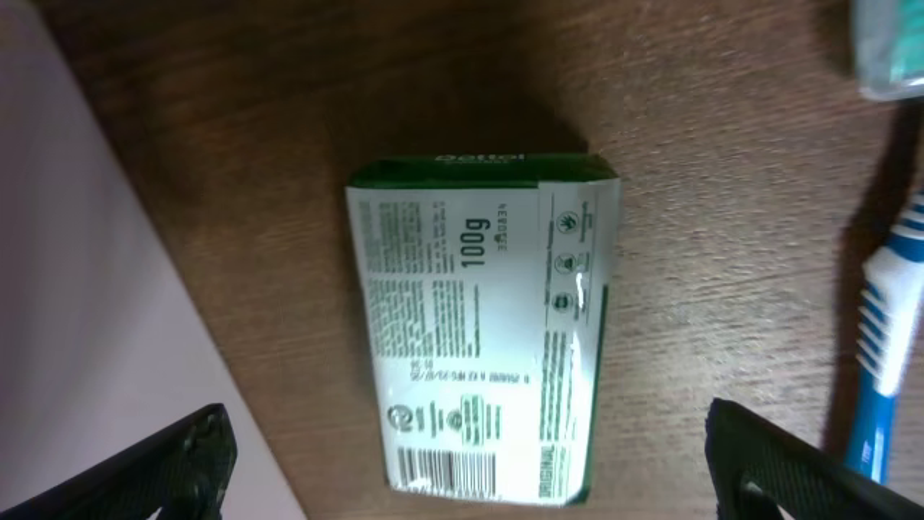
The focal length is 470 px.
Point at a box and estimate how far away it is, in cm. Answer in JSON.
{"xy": [485, 228], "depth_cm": 9.5}
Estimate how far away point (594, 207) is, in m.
0.092
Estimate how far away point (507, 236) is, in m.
0.095
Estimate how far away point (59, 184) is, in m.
0.131
